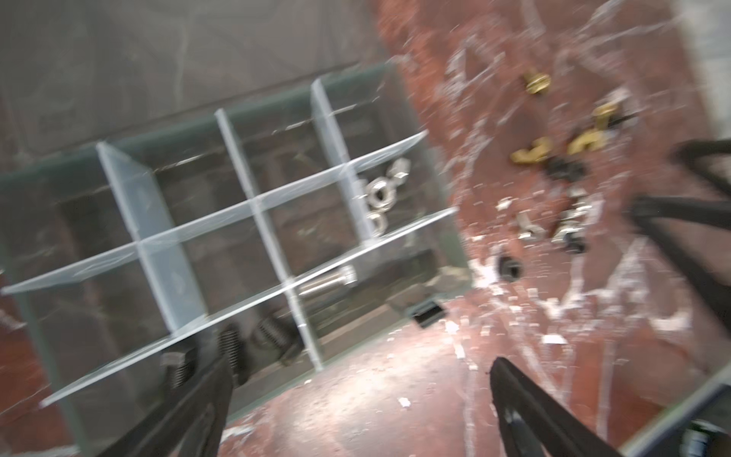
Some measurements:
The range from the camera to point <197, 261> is 22.0 cm.
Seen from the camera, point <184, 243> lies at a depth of 21.8 cm.
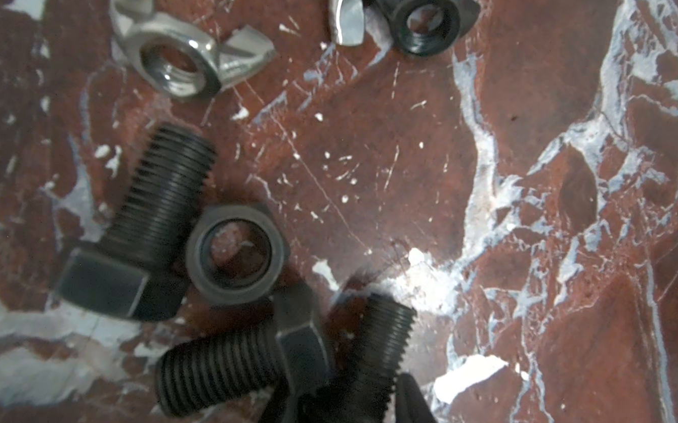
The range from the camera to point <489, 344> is 11.5 cm.
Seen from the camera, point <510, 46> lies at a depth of 11.4 cm.
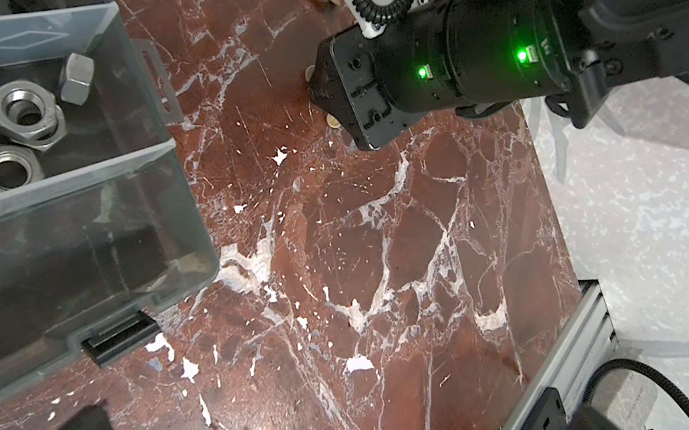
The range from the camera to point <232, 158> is 30.0 cm.
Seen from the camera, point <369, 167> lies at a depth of 38.5 cm.
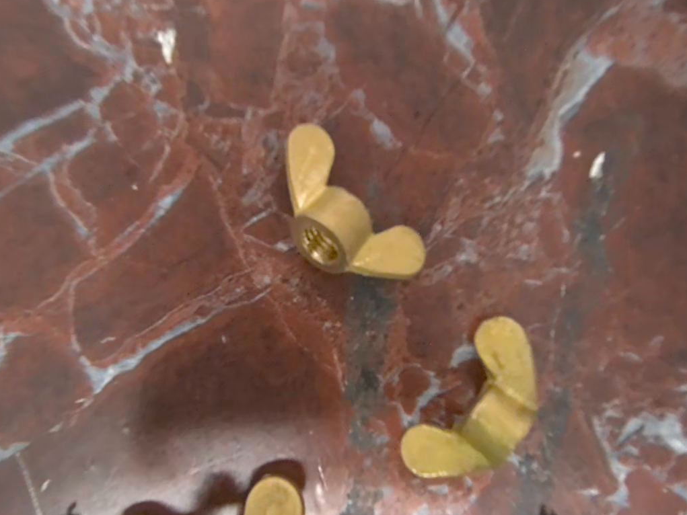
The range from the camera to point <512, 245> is 11.3 cm.
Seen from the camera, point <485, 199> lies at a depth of 11.1 cm.
